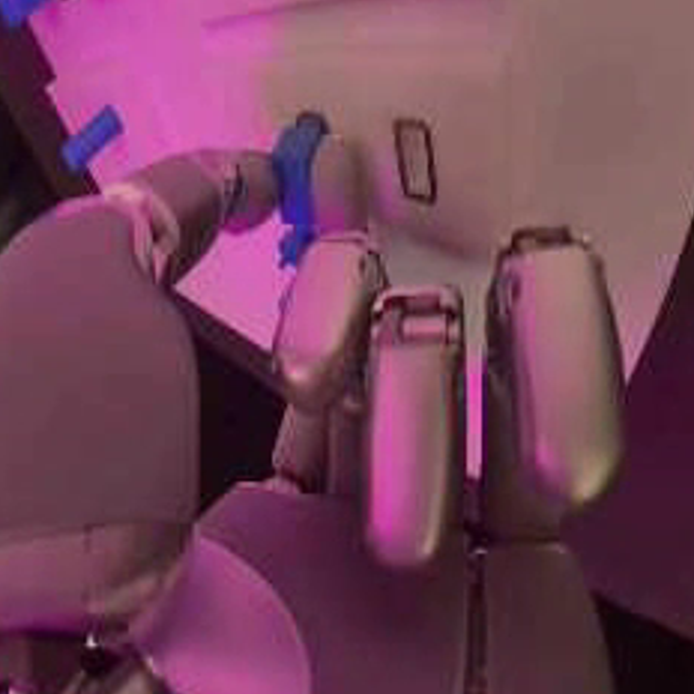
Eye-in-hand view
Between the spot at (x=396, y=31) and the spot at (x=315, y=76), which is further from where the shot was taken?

spot at (x=315, y=76)

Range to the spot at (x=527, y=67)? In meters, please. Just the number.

0.082

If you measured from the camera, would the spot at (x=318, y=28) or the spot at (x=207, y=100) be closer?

spot at (x=318, y=28)

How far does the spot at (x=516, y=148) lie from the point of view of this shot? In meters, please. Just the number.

0.098

